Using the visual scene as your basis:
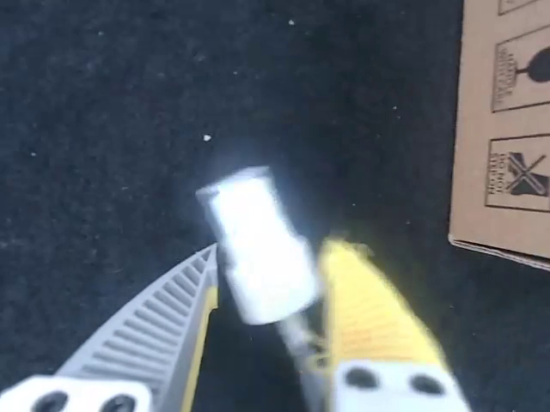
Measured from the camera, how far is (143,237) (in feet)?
0.390

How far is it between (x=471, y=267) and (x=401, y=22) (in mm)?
97

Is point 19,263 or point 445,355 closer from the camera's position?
point 19,263

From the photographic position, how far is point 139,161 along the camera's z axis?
0.117 m

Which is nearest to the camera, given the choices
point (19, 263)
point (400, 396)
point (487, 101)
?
point (400, 396)

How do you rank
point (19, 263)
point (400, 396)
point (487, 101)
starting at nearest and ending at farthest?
point (400, 396)
point (19, 263)
point (487, 101)

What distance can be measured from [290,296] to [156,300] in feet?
0.122

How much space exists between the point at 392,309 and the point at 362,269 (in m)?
0.018

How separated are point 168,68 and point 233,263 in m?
0.062

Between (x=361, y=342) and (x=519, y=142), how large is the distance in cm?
8.4

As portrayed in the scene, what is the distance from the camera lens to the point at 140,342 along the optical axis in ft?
0.290

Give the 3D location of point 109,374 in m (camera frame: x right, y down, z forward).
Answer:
(-0.031, 0.035, 0.079)

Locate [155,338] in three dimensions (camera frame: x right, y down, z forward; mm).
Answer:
(-25, 32, 90)

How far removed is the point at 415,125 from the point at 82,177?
0.377 ft

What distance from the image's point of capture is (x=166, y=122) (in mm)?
119

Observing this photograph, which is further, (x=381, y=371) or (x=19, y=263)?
(x=19, y=263)

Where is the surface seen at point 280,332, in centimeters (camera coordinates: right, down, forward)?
(0.5, 4.4, 13.2)

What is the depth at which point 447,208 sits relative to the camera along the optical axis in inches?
5.91

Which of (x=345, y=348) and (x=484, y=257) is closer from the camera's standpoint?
(x=345, y=348)

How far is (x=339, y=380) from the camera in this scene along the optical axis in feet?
0.249

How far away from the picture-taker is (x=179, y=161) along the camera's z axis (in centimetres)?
12.1

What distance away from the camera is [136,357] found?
84 millimetres

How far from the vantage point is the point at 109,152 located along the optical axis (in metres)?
0.115
